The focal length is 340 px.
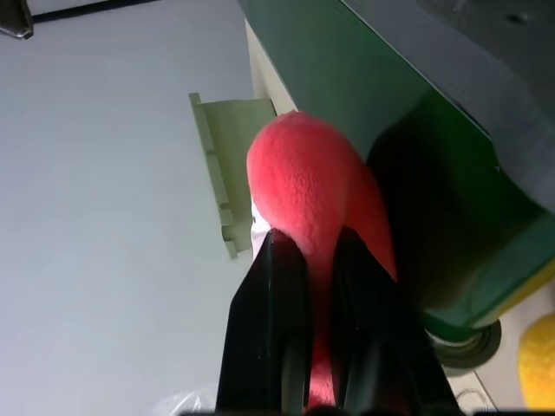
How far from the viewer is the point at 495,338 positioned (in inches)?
4.61

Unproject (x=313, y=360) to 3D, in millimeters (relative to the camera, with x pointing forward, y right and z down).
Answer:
(75, 8, 33)

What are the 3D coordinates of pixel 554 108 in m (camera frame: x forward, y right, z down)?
(0.071, 0.058, -0.021)

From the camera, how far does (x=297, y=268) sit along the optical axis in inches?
2.67

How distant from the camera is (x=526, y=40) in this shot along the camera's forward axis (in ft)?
0.252

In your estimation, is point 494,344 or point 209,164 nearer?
point 494,344

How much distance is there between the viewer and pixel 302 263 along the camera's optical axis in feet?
0.229

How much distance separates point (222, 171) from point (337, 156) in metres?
0.428

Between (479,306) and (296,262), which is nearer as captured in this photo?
(296,262)

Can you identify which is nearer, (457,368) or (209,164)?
(457,368)

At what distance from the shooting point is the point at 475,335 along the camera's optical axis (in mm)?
113

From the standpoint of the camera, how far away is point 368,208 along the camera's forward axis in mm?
93

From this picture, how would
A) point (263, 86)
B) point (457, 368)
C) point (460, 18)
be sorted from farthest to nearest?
point (263, 86) → point (457, 368) → point (460, 18)

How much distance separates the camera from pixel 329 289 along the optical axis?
0.239 feet

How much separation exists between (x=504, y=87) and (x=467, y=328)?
0.075 m

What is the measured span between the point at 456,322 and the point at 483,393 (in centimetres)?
14.9

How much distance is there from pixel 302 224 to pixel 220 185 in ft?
1.375

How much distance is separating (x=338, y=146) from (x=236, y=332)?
0.165ft

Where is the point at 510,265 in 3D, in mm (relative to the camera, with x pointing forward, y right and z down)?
(83, 57, 14)

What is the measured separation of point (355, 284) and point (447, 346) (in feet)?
0.239

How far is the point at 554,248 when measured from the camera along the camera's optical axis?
7.2 centimetres

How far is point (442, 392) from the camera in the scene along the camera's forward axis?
0.185 feet

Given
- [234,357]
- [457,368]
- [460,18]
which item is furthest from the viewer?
[457,368]
